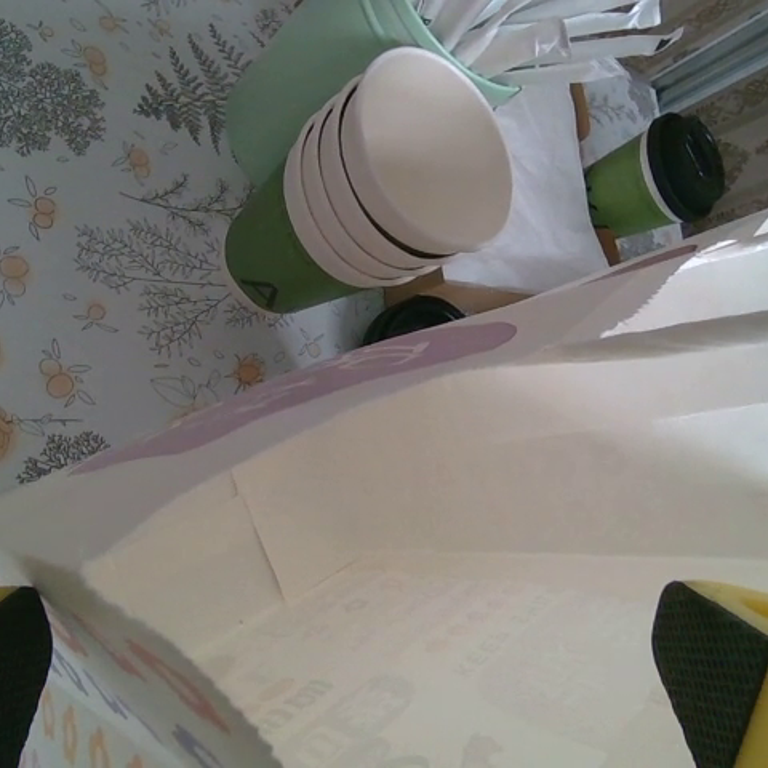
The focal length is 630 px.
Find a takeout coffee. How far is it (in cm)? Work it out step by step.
Pixel: (653, 168)
Edges: (644, 130), (665, 225)
Size in the image = √((665 - 644)² + (225 - 130)²) = 97 px
Real size ≈ 7.7 cm
Depth = focal length × real size / size in the image = 630 × 7.7 / 97 = 50.0 cm
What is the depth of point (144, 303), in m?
0.336
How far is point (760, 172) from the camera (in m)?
0.713
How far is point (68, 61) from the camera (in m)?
0.334
